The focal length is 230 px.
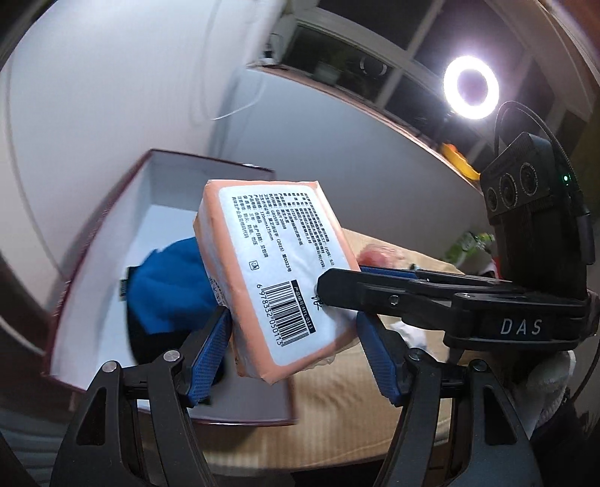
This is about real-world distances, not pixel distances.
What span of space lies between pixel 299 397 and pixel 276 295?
184 millimetres

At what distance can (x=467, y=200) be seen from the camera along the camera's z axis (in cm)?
77.9

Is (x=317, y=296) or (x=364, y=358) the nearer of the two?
(x=317, y=296)

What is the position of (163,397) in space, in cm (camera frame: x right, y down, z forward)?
(-4.0, 4.5, 5.1)

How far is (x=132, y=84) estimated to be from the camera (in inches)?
5.72

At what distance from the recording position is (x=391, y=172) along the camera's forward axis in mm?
719

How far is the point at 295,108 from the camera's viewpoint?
1.892ft

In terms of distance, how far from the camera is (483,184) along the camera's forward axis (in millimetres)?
134

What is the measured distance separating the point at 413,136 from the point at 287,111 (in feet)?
1.650

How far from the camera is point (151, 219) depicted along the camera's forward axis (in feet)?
0.987

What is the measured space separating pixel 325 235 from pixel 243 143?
63.6 cm

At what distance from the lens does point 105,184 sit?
0.179 meters

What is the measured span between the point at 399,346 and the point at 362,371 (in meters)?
0.231

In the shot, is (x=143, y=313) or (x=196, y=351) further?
(x=143, y=313)

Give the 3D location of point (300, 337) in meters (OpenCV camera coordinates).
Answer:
(0.002, 0.043, 0.106)

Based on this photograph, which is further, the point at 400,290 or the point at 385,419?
the point at 385,419

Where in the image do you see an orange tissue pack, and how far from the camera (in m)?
(274, 277), 0.112 m

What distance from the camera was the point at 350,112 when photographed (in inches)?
22.88
